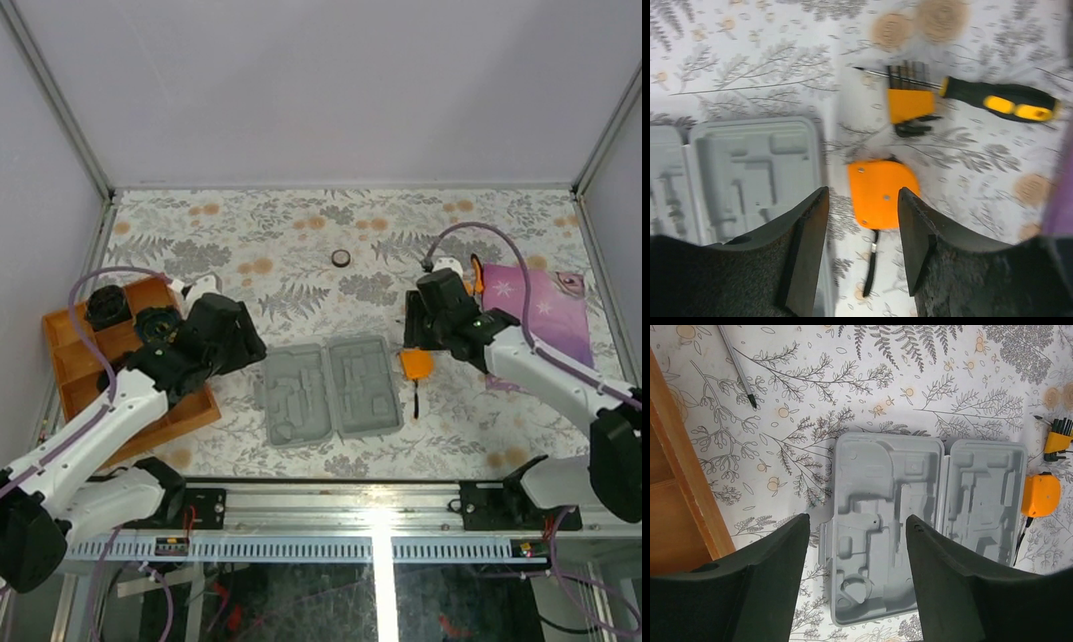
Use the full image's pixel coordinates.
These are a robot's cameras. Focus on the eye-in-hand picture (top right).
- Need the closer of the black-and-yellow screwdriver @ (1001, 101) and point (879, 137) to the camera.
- The black-and-yellow screwdriver @ (1001, 101).
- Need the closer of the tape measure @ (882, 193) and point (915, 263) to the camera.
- Point (915, 263).
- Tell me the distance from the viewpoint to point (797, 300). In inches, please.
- 3.3 in.
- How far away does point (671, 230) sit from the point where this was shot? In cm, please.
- 26.1 cm.
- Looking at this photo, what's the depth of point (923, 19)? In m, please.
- 0.205 m.
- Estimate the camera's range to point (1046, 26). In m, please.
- 0.193 m.
